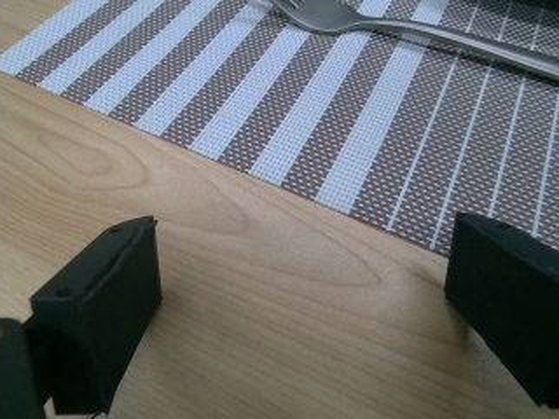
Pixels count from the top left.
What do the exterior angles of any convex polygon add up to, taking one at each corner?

They always add up to 360 degrees.

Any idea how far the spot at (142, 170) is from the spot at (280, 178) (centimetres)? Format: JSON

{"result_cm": 4.5}

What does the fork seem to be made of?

The fork seems to be made of metal.

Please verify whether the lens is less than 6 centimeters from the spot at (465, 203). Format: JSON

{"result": false}

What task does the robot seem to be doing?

Possibly setting or clearing a table

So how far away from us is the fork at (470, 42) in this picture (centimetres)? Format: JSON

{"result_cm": 14.6}

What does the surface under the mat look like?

It is a flat, light brown surface with a wood grain pattern.

